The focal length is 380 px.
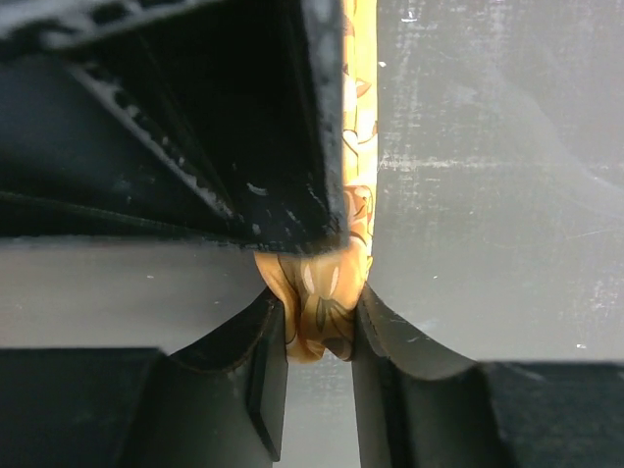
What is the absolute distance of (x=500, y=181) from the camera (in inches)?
5.63

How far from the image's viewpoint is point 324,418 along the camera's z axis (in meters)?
0.170

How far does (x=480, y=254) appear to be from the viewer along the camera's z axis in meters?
0.150

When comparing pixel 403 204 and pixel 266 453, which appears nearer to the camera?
pixel 266 453

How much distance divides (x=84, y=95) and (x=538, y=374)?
6.1 cm

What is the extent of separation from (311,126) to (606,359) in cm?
17.6

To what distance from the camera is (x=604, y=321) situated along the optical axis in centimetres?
15.8

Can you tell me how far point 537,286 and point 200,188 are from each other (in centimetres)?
14.3

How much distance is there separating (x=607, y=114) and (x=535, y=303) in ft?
0.251

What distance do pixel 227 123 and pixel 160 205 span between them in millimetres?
22

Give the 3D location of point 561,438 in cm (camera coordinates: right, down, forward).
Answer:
(2.0, 1.6, 3.0)

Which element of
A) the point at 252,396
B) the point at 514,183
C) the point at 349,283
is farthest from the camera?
the point at 514,183

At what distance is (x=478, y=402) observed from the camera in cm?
3.4

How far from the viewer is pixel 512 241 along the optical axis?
14.9 centimetres

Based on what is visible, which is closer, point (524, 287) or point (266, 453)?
point (266, 453)

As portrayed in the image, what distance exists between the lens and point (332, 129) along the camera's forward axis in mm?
67

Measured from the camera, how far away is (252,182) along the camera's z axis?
0.238ft

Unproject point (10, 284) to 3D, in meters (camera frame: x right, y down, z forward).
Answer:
(-0.120, 0.020, 0.152)

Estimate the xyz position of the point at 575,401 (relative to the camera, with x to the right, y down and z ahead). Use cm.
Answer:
(2.2, 1.4, 3.2)

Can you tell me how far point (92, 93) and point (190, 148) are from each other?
0.62 inches

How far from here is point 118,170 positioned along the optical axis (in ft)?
0.205

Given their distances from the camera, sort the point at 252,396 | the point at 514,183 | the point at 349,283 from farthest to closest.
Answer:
the point at 514,183 → the point at 349,283 → the point at 252,396

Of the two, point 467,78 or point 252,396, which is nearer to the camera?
point 252,396
